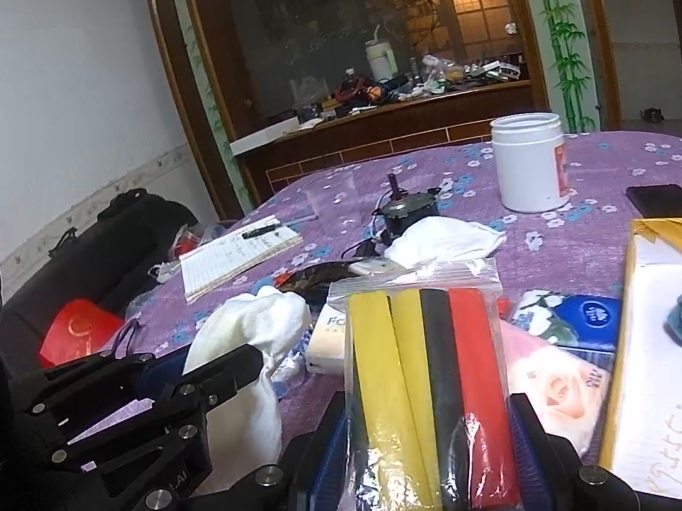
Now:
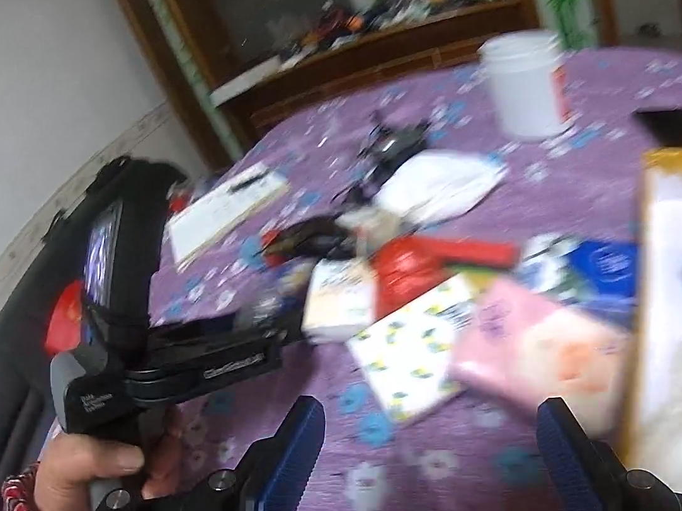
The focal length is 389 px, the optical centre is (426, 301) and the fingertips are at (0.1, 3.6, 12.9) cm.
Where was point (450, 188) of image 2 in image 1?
[454, 249]
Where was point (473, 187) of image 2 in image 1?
[475, 250]
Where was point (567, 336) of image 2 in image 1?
[552, 369]
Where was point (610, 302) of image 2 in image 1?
[594, 346]
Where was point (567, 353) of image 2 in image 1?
[552, 383]
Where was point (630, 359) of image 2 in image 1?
[607, 391]
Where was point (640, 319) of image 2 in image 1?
[619, 358]
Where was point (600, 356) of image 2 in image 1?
[582, 387]
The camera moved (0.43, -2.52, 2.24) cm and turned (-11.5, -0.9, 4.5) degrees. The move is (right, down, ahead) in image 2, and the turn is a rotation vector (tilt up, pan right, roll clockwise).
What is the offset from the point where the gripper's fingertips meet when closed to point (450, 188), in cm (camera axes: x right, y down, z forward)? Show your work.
In image 1: (454, 249)
Lens distortion: too large to triangulate
Estimated depth ≈ 31.8 cm
Right of the camera ≈ 2.0 cm
Down from the camera ≈ -9.6 cm
Offset = (right, down, depth) − fingertips = (2.0, -9.6, 31.8) − (0.1, 3.6, 12.9) = (1.9, -13.2, 18.9) cm
Between the fingers? no
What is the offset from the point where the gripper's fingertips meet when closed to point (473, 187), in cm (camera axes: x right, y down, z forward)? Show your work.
In image 1: (475, 250)
Lens distortion: too large to triangulate
Estimated depth ≈ 31.6 cm
Right of the camera ≈ 3.9 cm
Down from the camera ≈ -9.6 cm
Offset = (right, down, depth) − fingertips = (3.9, -9.6, 31.6) − (0.1, 3.6, 12.9) = (3.8, -13.2, 18.7) cm
Between the fingers? no
